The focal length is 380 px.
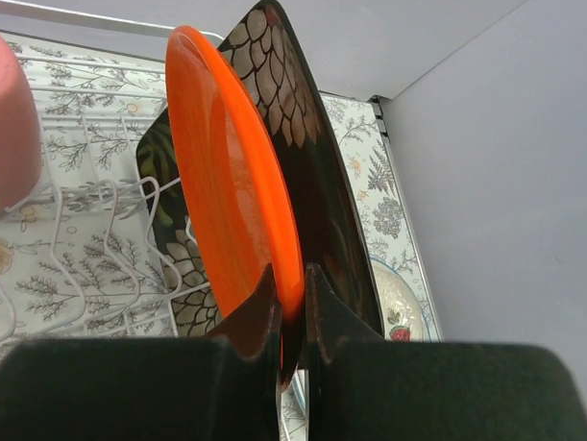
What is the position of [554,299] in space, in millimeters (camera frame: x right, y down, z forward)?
(306, 92, 432)

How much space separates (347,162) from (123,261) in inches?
12.02

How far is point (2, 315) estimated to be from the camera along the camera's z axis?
0.26m

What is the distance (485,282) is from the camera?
49.5 centimetres

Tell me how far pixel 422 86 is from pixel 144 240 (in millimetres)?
454

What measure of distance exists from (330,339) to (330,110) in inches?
18.47

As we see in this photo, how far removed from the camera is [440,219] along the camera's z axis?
0.54 meters

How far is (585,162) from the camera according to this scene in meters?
0.40

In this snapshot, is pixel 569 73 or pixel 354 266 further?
pixel 569 73

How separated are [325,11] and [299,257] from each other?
0.37 m

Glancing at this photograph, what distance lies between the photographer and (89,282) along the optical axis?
0.955ft

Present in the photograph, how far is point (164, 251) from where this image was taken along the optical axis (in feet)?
1.01

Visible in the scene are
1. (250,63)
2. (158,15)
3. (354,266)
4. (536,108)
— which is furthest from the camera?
(536,108)

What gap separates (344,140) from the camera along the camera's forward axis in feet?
1.67

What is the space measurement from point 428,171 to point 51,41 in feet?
1.57

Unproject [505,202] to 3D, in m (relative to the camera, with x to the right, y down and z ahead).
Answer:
(0.269, -0.023, 0.471)

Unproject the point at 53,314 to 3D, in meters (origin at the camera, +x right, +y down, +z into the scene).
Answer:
(-0.174, 0.068, 0.272)

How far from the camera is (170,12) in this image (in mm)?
360

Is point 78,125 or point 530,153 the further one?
point 530,153

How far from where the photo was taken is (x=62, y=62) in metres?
0.33

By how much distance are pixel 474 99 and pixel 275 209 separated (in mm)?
489

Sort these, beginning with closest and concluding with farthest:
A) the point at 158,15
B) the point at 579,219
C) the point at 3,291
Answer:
1. the point at 3,291
2. the point at 158,15
3. the point at 579,219

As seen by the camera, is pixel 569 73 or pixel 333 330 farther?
pixel 569 73
